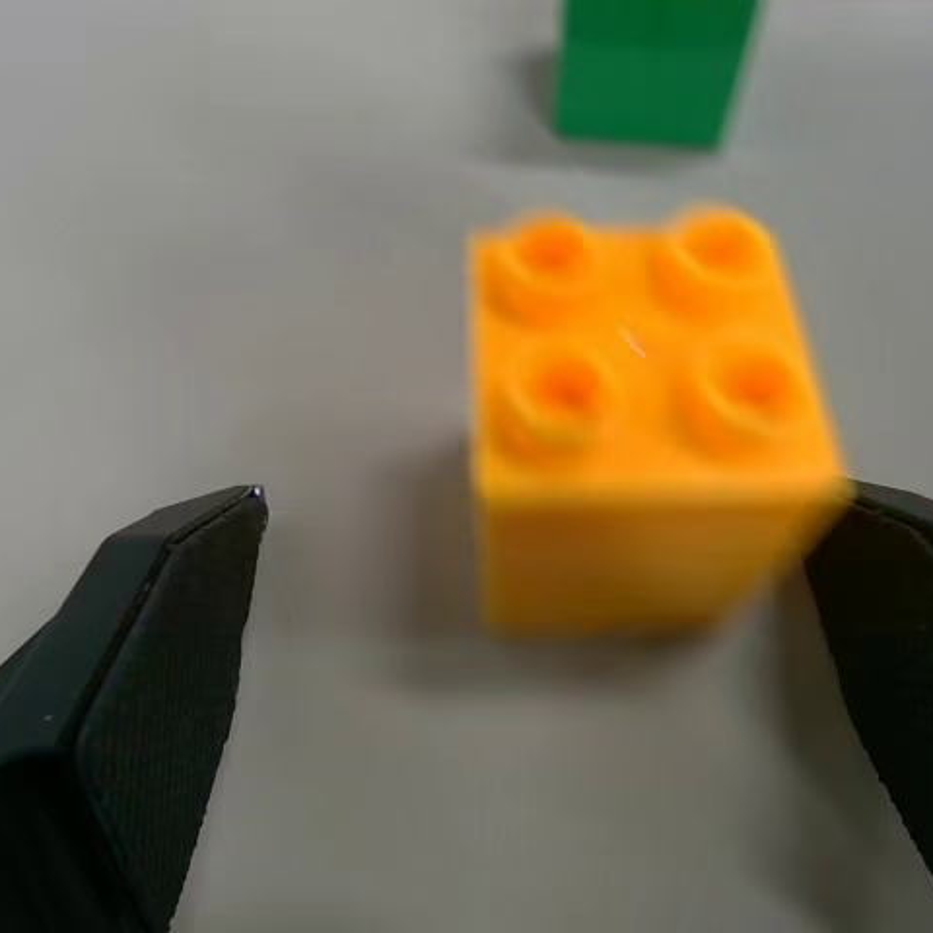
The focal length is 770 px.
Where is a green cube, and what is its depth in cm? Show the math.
Position in the image: (646, 67)
Endpoints: (558, 72), (737, 72)
Span in pixels = 737 - 558 = 179 px
True span ~ 2.8 cm
Depth = focal length * true span / span in pixels = 770 * 2.8 / 179 = 12.0 cm
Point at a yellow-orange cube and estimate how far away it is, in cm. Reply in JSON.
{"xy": [659, 461], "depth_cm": 7.0}
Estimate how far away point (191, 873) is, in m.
0.085
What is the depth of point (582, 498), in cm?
7.0
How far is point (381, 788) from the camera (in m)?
0.089
